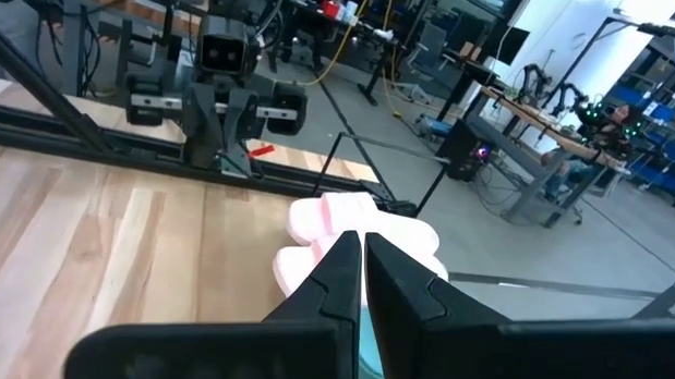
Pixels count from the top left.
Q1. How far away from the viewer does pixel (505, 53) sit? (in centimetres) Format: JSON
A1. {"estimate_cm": 368.6}

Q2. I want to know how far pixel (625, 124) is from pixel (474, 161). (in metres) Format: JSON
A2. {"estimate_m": 1.325}

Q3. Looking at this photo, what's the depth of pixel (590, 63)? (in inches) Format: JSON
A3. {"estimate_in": 143.9}

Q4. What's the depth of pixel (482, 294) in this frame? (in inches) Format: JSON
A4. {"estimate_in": 84.3}

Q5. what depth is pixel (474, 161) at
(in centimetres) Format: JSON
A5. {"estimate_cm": 344.9}

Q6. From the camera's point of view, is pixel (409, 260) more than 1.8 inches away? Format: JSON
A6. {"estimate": true}

